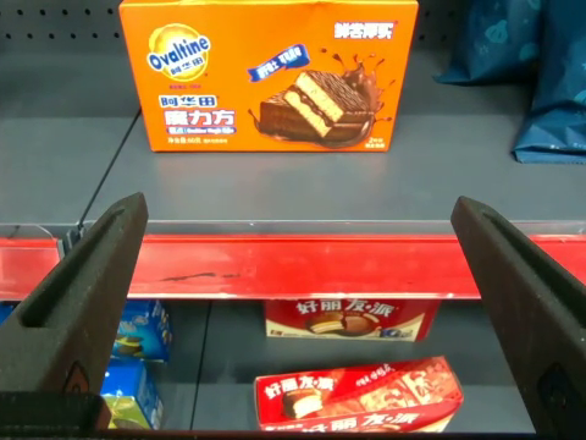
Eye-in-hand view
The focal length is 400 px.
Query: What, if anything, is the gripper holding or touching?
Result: The gripper's fingers are open and do not appear to be holding anything.
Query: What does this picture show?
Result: A gripper's two dark fingers are open in front of store-style shelves holding packaged snacks, including an orange Ovaltine box on the upper shelf and red boxes below.
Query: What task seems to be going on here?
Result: The gripper seems to be picking or placing packaged snacks on the shelves.
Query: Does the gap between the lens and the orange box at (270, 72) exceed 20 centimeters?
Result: yep
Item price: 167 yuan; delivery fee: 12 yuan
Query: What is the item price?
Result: The item price is 167 yuan.
